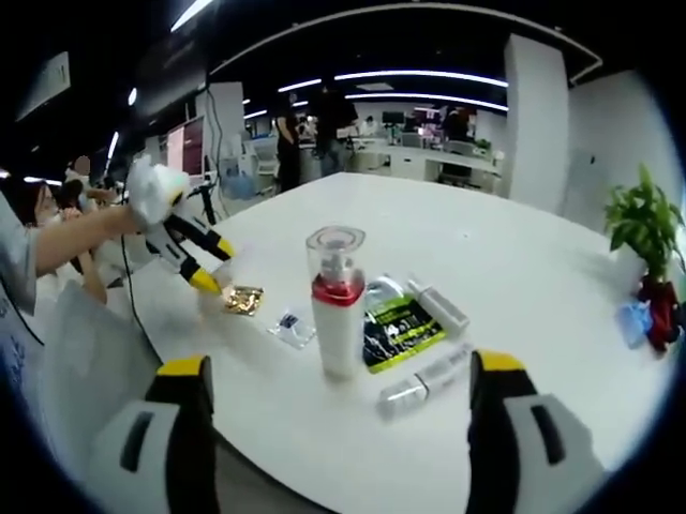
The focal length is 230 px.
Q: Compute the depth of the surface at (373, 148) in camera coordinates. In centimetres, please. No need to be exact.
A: 264
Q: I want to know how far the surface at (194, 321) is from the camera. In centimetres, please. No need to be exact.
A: 30
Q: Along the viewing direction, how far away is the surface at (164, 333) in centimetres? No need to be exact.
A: 27
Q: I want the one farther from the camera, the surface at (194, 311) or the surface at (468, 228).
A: surface at (468, 228)
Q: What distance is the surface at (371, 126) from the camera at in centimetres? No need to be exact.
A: 462
